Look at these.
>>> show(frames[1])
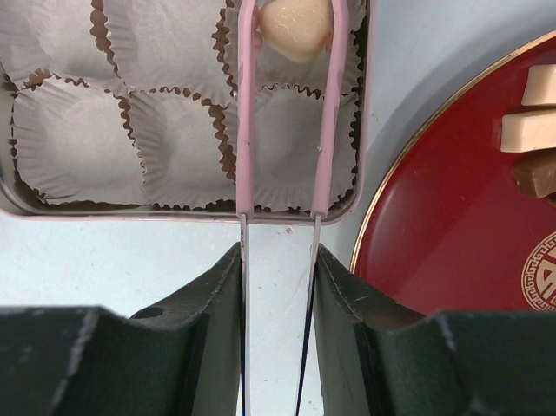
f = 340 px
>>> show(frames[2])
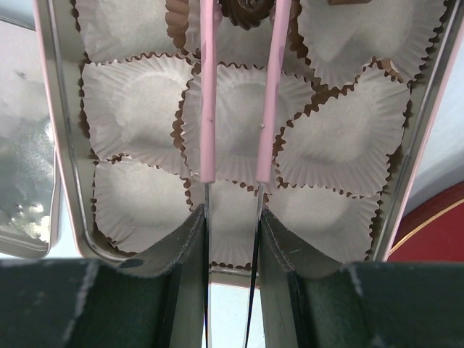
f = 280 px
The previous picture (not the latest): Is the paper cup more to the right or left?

Left.

